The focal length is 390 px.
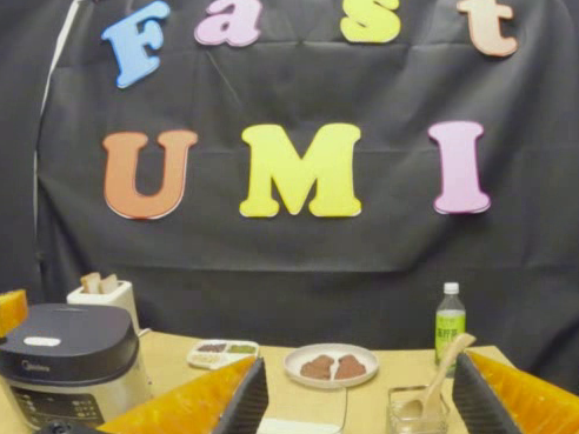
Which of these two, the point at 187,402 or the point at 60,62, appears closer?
the point at 187,402

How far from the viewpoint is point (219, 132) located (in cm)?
112.2

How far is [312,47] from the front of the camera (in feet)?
3.632

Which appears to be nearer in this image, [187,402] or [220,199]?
[187,402]

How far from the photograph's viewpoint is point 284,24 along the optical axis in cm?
110.9

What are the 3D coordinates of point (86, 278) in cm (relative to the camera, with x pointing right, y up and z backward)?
(-50.1, -16.4, -81.5)

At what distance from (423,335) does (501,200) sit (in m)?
0.517

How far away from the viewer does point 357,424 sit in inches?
20.97

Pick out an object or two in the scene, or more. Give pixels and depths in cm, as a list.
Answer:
- chopstick holder (418,427): 40.7 cm
- wooden spoon (441,372): 47.9 cm

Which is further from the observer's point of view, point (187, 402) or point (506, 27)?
point (506, 27)

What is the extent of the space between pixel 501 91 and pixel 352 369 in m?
1.008

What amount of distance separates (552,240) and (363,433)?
0.848 metres

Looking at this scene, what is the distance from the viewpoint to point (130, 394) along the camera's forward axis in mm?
430

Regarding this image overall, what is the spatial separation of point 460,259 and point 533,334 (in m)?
0.366

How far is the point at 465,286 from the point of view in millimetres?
997

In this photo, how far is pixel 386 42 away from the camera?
1082 mm

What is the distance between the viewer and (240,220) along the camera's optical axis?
111.9cm

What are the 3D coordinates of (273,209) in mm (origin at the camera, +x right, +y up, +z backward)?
(-48, 23, -1124)
